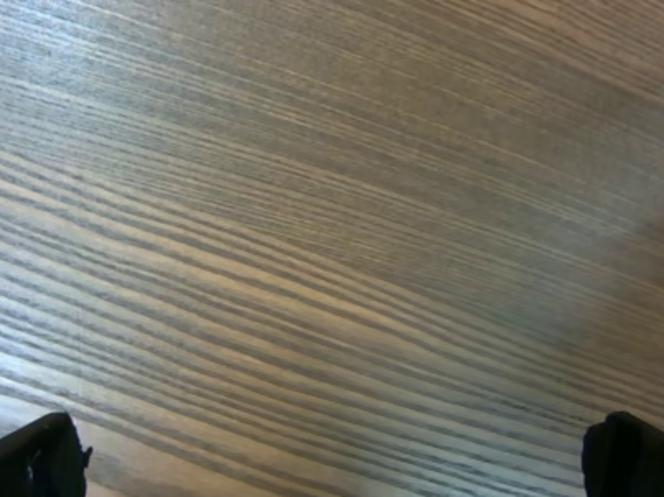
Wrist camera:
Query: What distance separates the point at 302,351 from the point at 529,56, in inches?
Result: Roughly 6.6 inches
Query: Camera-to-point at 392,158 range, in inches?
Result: Roughly 9.3 inches
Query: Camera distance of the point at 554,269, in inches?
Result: Roughly 9.9 inches
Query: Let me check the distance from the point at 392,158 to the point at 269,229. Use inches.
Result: Roughly 2.5 inches
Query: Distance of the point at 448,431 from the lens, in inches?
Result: Roughly 10.3 inches
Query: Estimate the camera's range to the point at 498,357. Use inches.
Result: Roughly 10.1 inches
